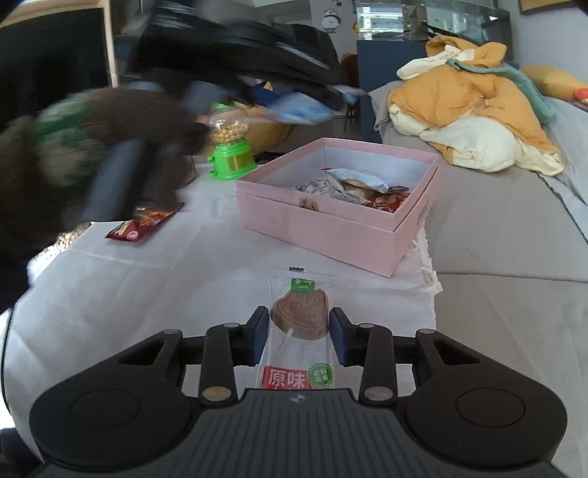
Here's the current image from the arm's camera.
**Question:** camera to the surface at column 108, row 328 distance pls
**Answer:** 22.4 cm

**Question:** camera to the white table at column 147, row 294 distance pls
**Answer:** 26.2 cm

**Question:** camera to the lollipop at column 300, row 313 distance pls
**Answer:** 14.1 cm

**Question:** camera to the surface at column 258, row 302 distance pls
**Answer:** 24.3 cm

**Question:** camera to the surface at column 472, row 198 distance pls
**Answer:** 51.2 cm

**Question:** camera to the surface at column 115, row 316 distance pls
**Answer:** 23.6 cm

